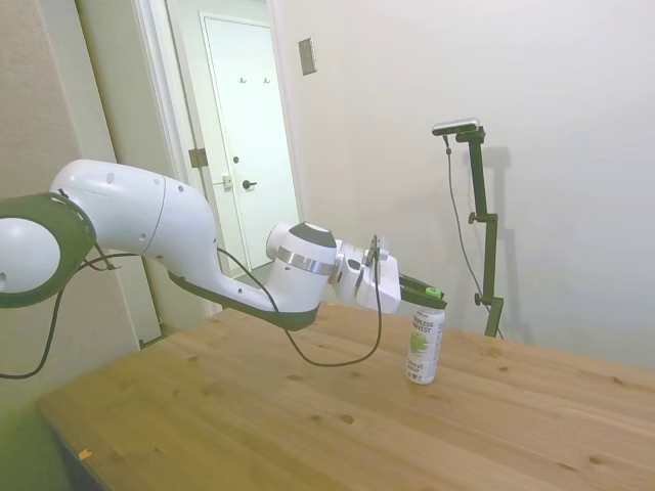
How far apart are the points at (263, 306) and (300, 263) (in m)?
0.089
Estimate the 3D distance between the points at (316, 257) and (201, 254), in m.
0.187
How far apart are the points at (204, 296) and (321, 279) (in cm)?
19.0
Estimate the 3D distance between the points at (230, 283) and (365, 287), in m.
0.227
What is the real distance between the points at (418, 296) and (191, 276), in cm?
40.9
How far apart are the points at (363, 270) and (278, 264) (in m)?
0.155
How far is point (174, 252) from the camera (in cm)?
51.6
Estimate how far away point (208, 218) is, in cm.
53.2
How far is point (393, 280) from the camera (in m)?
0.742
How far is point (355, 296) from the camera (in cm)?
70.1
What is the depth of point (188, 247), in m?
0.521
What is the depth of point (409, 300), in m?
0.752
